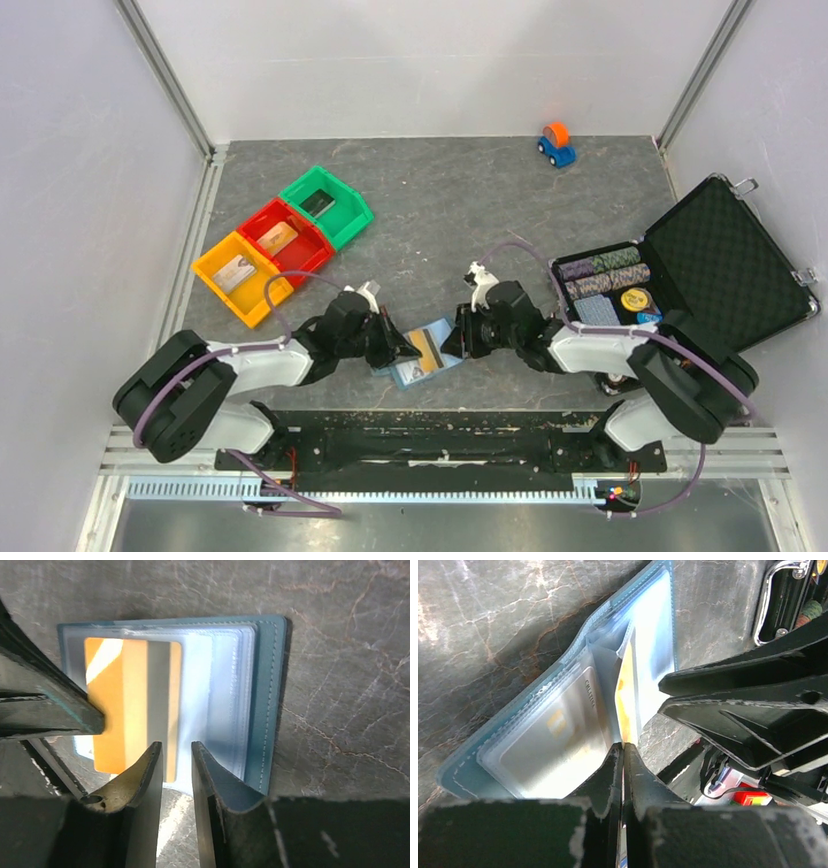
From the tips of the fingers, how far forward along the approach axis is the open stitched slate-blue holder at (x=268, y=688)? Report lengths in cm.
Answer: 1.3 centimetres
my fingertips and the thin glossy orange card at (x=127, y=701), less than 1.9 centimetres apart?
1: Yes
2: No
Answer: 2: No
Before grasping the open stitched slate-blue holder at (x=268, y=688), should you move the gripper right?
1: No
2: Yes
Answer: 2: Yes
